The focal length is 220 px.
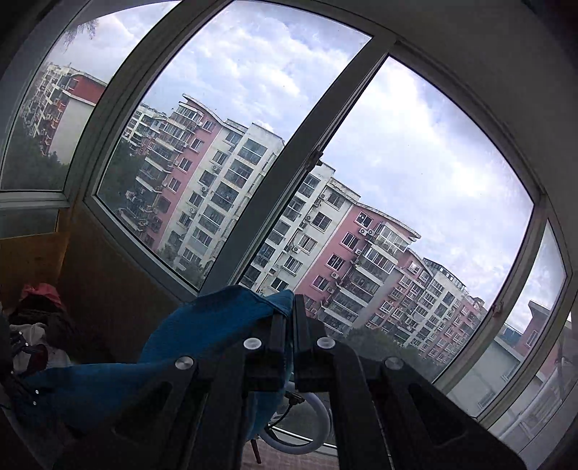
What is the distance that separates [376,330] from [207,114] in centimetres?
78.4

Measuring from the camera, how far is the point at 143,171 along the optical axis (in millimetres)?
568

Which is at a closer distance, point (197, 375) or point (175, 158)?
point (197, 375)

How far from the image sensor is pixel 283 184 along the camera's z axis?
49.2 cm

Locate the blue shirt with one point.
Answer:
(216, 325)

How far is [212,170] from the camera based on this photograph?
551 millimetres

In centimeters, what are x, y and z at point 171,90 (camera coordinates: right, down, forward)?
(-37.6, -48.9, 51.9)

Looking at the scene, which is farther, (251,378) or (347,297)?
(347,297)

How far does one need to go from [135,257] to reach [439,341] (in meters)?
1.00

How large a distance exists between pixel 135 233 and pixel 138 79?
0.56 metres

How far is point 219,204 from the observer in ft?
1.85

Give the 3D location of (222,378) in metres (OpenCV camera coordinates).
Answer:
(-0.021, 0.044, 0.060)

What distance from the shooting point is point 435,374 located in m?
0.56

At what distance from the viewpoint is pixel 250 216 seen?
51.3 cm

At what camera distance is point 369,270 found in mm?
551

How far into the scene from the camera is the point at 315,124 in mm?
466

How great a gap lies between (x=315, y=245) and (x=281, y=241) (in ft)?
0.28
